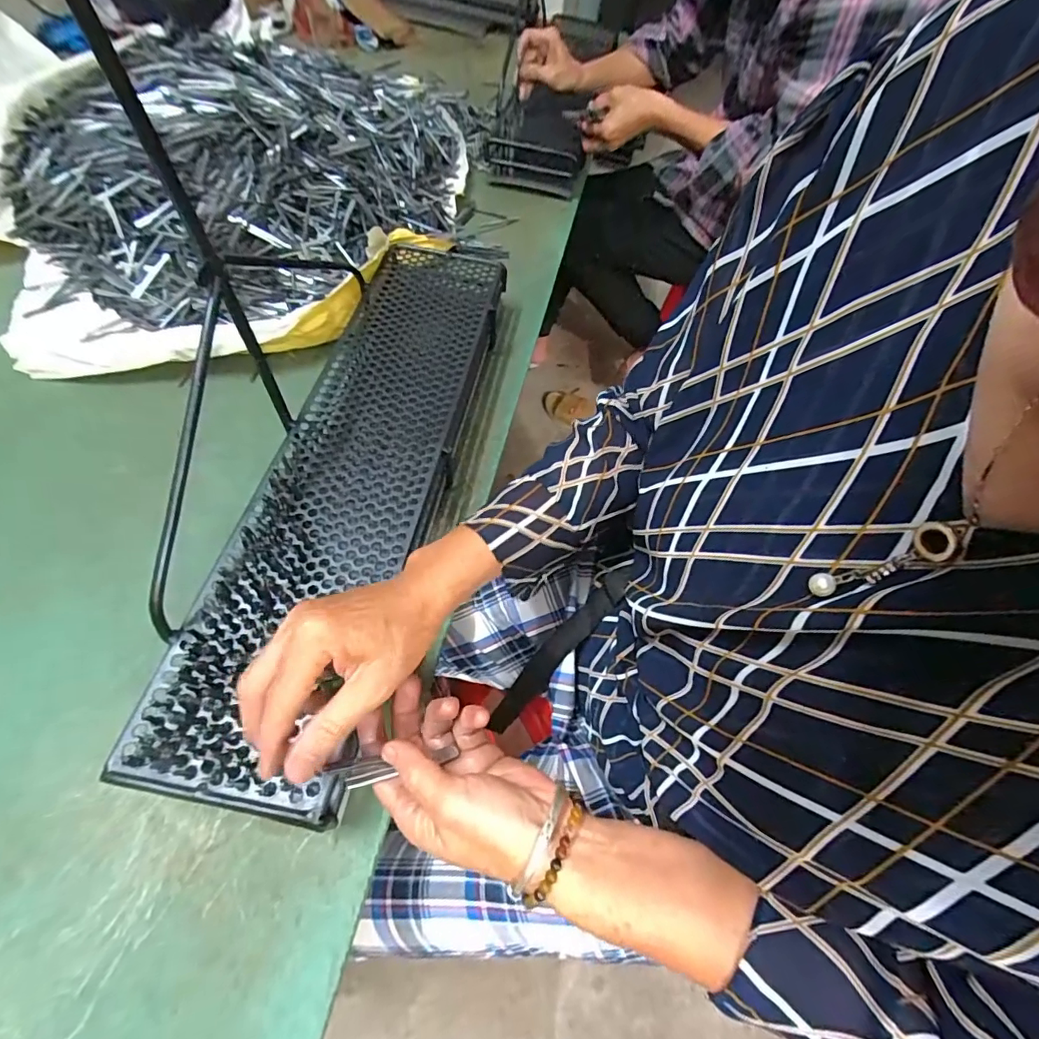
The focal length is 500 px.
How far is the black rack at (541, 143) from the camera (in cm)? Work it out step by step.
Edges: (537, 87), (536, 193)
Actual size ≈ 17.4 cm
Apparent size = √((537 - 536)² + (193 - 87)²) = 106 px
Distance from the camera = focal length × actual size / apparent size = 500 × 17.4 / 106 = 82.1 cm
